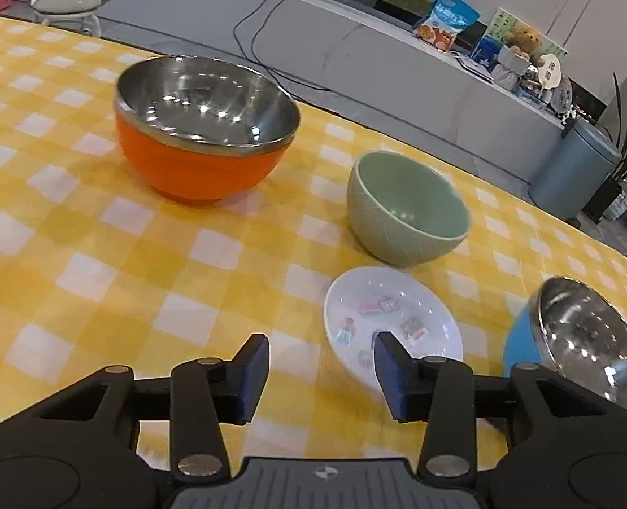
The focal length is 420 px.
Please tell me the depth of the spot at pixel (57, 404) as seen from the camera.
around 2.9 in
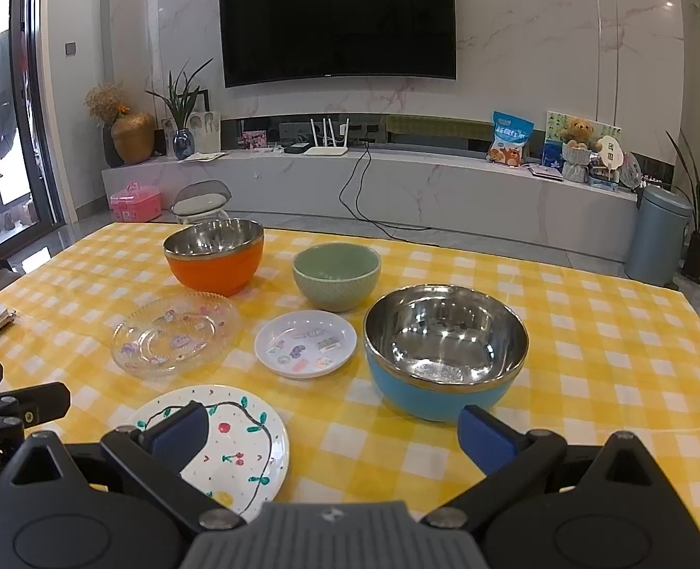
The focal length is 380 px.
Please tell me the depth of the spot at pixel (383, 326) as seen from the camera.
around 12.1 in
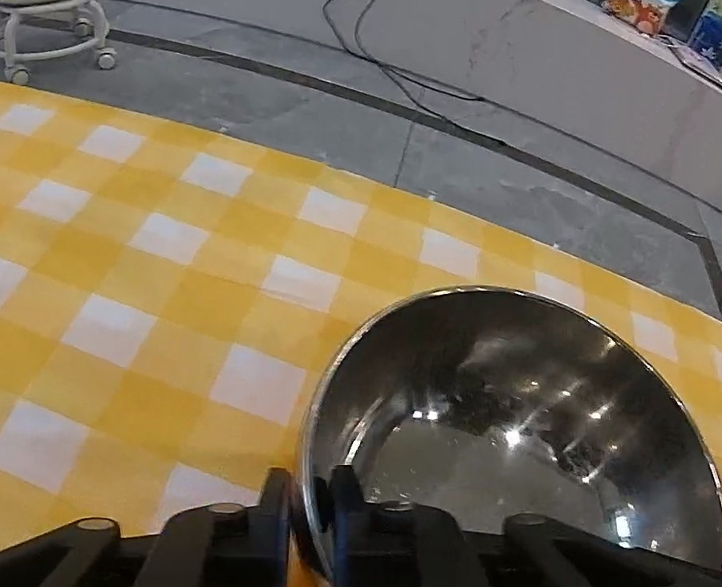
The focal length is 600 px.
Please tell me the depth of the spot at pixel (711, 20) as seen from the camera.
around 50.8 in
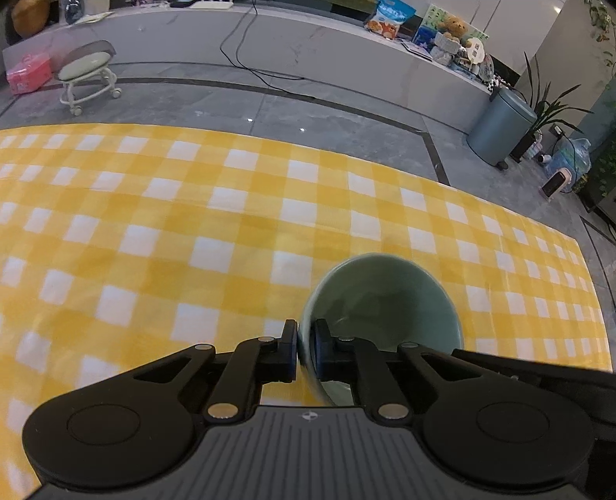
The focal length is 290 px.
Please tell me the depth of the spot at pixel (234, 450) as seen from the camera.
around 1.8 in
